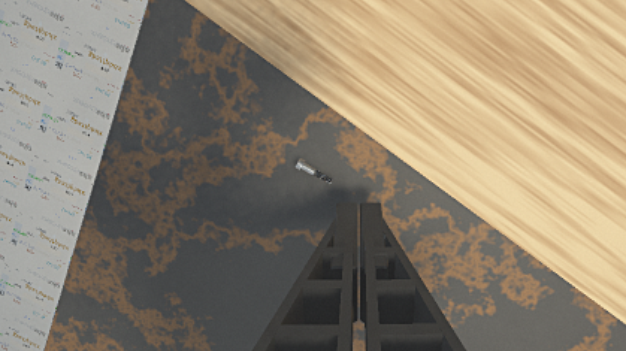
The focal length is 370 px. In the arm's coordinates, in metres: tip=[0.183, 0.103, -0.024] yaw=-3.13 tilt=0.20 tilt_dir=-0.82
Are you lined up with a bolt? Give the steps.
Bolt: at (313, 171)
Where the gripper would land: (365, 205)
Offset right in the picture ~ -0.021 m
Offset up in the picture ~ 0.015 m
Picture right, in the arm's axes = (cos(yaw), sin(yaw)) = (cos(-3.13), sin(-3.13)) = (-1.000, -0.012)
Picture up, in the arm's axes = (-sin(yaw), cos(yaw)) = (0.012, -1.000)
Move = offset right * picture right + offset up * picture up = -0.021 * (-1.000, -0.012) + 0.015 * (0.012, -1.000) = (0.021, -0.015) m
New position = tip + move = (0.183, 0.103) + (0.021, -0.015) = (0.204, 0.088) m
Length of the move = sqrt(0.021**2 + (-0.015)**2) = 0.026 m
Lined up (within 0.02 m)? 0.026 >= 0.02, so no
